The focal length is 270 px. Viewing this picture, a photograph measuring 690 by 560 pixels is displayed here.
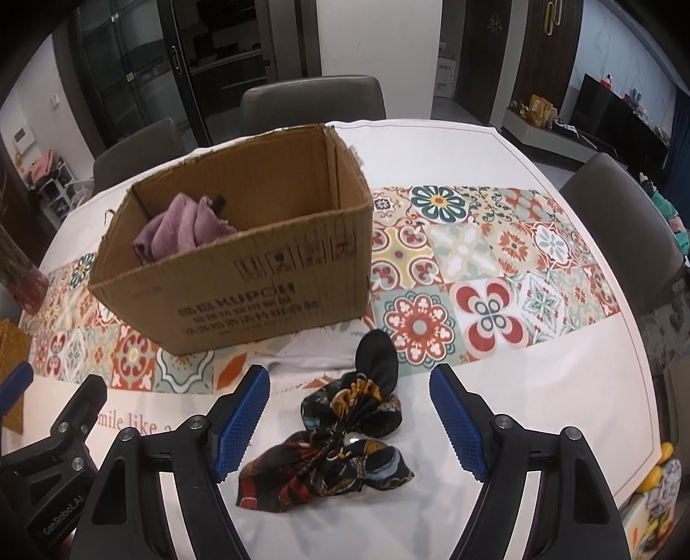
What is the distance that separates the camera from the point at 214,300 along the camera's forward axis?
18.9 cm

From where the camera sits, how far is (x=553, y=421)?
0.693 ft

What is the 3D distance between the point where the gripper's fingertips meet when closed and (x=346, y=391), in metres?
0.090

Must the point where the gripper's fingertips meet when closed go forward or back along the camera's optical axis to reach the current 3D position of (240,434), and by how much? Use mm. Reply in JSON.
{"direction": "back", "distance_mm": 51}

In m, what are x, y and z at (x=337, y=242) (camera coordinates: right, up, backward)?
(-0.008, 0.036, -0.171)

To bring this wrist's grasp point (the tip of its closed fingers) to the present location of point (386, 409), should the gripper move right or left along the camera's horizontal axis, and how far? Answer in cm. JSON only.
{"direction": "right", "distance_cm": 2.9}

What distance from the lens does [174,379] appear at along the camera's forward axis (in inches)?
9.93

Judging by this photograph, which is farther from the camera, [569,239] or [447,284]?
[569,239]

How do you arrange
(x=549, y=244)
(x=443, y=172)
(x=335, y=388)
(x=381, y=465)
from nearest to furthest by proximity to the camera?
(x=381, y=465) → (x=335, y=388) → (x=549, y=244) → (x=443, y=172)

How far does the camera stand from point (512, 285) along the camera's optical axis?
303 millimetres

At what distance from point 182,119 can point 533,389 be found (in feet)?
7.366

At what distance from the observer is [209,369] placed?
260 millimetres

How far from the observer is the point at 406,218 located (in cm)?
36.5

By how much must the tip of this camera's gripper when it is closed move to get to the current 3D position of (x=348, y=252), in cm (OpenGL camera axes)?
(-0.1, 6.7, -5.4)

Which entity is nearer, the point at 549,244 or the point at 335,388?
the point at 335,388

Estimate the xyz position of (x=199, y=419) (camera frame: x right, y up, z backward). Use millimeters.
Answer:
(-49, -40, -70)

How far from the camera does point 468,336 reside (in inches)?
10.70

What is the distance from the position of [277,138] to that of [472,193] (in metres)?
0.334

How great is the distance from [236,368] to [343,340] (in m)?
0.120

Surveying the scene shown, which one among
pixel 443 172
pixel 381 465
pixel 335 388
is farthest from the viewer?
pixel 443 172

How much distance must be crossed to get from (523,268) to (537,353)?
0.415 ft

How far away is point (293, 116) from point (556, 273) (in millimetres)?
667

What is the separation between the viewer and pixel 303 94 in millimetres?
522

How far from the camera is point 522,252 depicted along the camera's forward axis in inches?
13.03

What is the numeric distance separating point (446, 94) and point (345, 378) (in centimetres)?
390.6

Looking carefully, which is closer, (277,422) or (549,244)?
(277,422)

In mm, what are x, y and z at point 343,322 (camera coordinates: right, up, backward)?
(-6, -27, -285)
